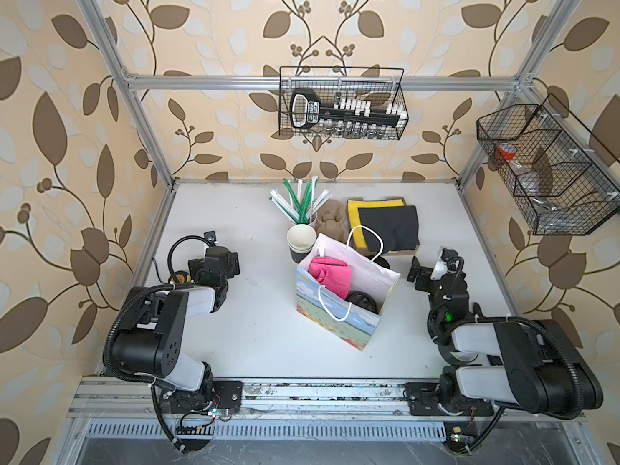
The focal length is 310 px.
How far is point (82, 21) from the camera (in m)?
0.789
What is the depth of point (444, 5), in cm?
78.7
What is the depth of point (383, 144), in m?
1.133
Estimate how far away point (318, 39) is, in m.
0.850
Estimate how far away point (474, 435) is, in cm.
70.8
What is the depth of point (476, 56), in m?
0.887
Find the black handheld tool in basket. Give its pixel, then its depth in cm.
(307, 111), 86.0 cm
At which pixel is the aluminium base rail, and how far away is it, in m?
(266, 400), 0.763 m
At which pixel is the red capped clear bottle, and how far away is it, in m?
(504, 149), 0.882 m
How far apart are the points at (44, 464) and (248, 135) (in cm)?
100.7
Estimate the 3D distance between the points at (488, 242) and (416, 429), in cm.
68.5
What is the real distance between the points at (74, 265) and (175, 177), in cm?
59.1
